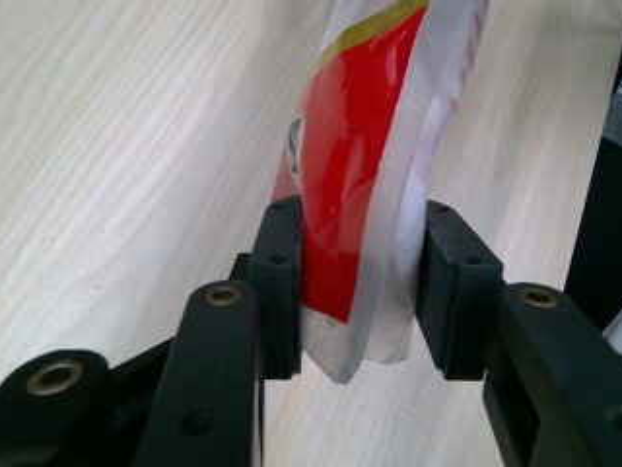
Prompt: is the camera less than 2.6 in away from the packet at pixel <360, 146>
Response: no

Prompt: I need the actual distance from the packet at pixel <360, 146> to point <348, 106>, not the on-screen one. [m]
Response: 0.009 m

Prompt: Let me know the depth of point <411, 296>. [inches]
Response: 3.7 in

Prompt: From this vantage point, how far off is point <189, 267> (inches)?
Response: 9.6 in

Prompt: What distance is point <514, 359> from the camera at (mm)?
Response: 69 mm

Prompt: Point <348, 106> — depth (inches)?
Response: 3.4 in

